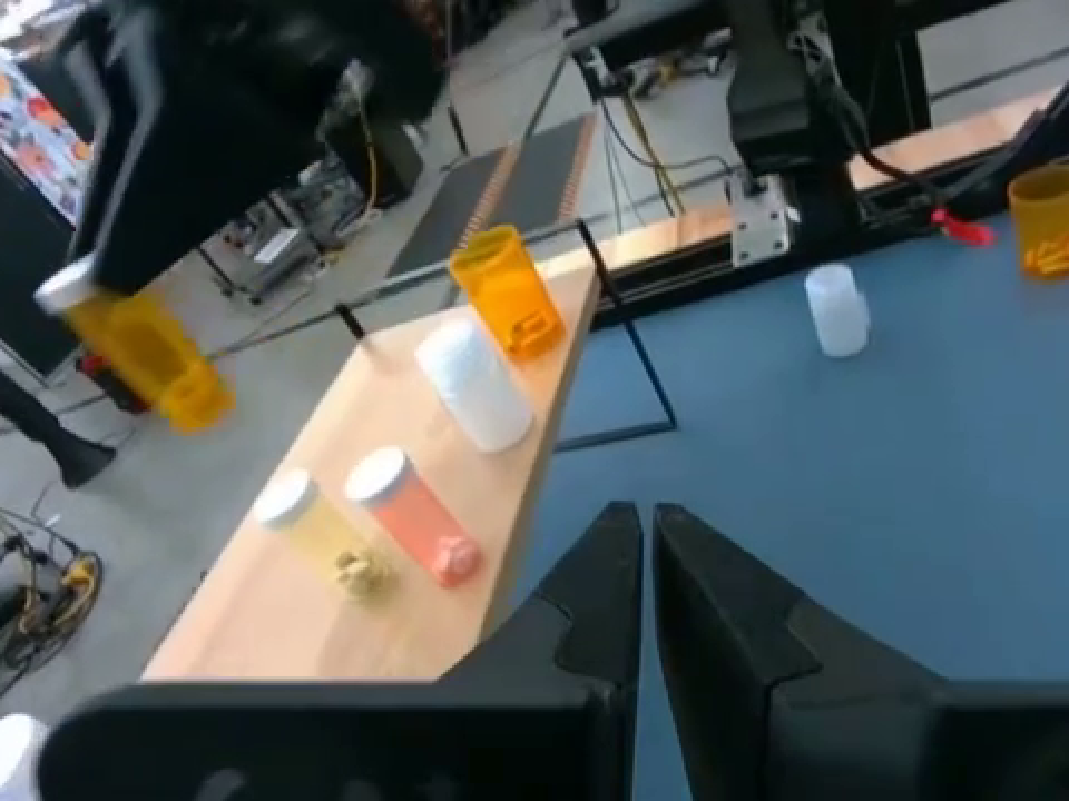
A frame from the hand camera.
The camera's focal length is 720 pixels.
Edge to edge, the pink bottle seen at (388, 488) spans 0.9 inches.
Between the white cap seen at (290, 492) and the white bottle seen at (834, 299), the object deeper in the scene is the white bottle.
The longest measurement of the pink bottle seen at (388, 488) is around 2.6 inches.
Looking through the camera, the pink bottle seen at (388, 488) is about 10.5 inches away.
